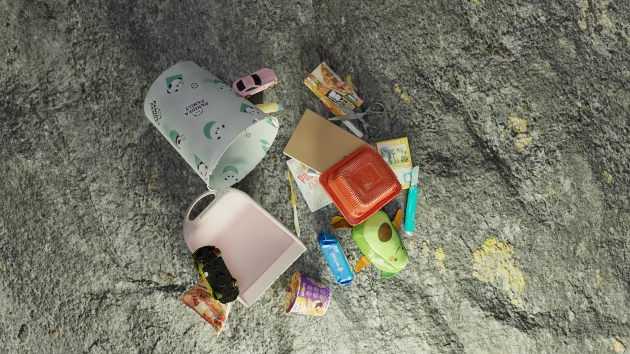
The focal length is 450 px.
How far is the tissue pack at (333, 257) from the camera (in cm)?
121.2
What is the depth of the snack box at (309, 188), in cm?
122.5
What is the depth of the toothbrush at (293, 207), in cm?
123.2
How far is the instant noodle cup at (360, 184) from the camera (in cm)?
115.8
